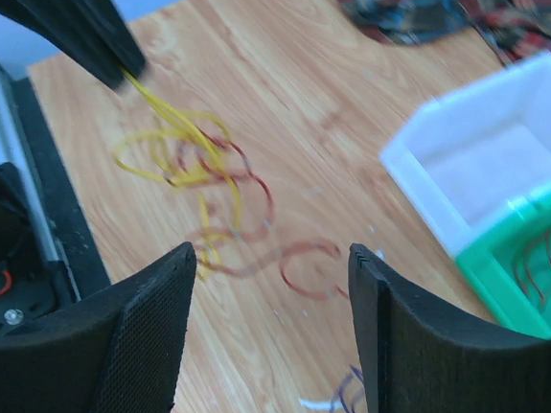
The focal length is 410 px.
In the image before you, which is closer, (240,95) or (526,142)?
(526,142)

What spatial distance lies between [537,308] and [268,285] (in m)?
0.230

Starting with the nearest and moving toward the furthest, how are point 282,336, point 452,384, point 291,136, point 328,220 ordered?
point 452,384 → point 282,336 → point 328,220 → point 291,136

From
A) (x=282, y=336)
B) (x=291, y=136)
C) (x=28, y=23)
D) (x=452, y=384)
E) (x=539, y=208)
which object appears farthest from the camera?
(x=291, y=136)

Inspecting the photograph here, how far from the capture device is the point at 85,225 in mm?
438

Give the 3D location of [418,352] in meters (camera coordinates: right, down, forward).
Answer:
(0.024, 0.025, 0.069)

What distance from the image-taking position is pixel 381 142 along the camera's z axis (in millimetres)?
441

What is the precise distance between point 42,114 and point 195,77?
0.202 metres

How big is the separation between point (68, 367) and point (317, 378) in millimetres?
303

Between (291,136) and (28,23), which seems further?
(291,136)

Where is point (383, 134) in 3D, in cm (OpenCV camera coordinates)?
(11.9, -7.9, 44.6)

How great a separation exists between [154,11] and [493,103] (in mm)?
477

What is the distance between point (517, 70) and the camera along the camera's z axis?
36.8cm

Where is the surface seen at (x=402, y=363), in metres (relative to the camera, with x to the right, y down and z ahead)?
(0.024, 0.030, 0.078)

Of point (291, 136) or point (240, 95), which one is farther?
point (240, 95)

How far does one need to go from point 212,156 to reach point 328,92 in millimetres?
157

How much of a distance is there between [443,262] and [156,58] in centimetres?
43.3

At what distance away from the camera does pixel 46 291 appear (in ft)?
1.281

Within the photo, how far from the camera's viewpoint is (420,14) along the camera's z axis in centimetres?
49.9

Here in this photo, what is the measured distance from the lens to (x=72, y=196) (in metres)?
0.459

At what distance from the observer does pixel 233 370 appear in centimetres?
34.6

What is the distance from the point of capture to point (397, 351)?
3.22 inches

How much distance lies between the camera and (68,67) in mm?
557
